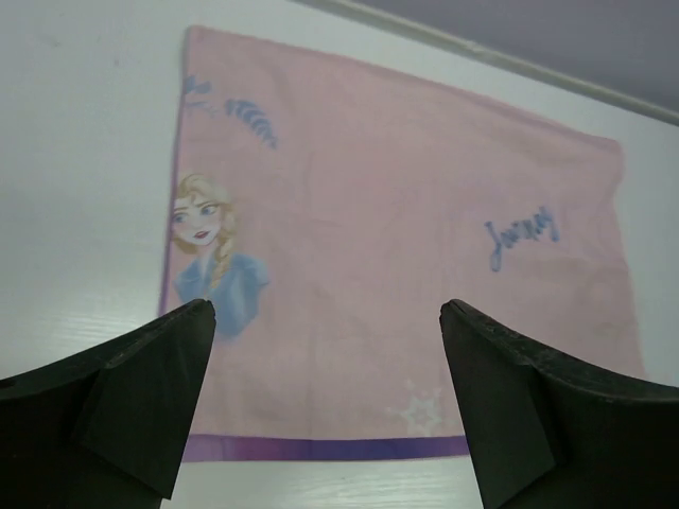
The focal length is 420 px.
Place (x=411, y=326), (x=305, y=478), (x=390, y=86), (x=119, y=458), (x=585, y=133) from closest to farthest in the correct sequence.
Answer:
(x=119, y=458) < (x=305, y=478) < (x=411, y=326) < (x=390, y=86) < (x=585, y=133)

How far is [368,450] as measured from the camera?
0.384 metres

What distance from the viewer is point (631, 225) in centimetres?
58.0

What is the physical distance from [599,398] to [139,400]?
0.308 ft

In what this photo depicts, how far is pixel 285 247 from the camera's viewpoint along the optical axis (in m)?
0.399

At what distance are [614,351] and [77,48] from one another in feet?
2.214

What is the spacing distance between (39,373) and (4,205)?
1.094ft

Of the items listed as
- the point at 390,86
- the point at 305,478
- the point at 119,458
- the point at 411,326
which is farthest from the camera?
the point at 390,86

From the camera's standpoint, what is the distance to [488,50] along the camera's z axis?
573 mm

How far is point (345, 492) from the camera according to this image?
36.9 cm

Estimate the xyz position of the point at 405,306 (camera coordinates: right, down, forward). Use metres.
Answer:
(0.065, 0.048, 0.427)

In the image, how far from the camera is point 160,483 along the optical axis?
108mm

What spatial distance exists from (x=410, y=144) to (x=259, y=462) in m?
0.361

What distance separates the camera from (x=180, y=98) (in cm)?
40.3

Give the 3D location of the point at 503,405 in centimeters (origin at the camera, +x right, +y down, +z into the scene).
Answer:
(3.7, 3.3, 9.4)

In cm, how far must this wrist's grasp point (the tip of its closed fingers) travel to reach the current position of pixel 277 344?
24.1

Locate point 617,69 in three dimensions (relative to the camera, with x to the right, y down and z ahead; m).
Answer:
(0.408, -0.283, 0.608)

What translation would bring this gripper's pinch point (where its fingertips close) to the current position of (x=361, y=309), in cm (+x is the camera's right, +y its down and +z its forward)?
(2.4, 3.1, 26.0)

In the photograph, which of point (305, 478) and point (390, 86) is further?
point (390, 86)

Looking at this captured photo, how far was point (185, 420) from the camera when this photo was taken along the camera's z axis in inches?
4.87

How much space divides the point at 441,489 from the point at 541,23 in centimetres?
57.3

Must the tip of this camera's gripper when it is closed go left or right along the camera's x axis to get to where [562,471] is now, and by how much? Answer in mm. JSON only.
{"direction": "right", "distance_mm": 43}

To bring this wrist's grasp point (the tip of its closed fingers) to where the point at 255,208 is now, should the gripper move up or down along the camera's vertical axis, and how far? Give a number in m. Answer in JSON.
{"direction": "up", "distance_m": 0.066}

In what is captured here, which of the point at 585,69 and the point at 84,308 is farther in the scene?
the point at 585,69

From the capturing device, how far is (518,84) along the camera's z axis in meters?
0.572

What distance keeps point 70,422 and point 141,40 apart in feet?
1.438

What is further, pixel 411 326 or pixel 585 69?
pixel 585 69
